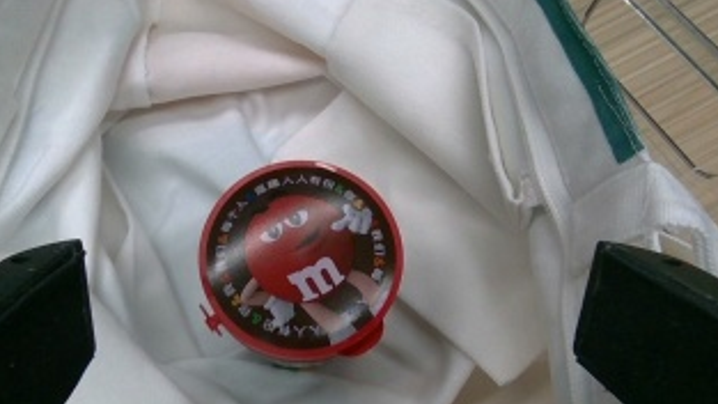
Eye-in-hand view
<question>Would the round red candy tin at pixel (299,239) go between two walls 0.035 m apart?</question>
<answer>No</answer>
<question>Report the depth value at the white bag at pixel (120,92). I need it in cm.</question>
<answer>Its depth is about 23.6 cm.</answer>
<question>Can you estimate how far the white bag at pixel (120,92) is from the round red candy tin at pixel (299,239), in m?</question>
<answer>Just about 0.138 m.</answer>
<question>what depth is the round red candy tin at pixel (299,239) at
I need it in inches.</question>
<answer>It's 6.1 in away.</answer>
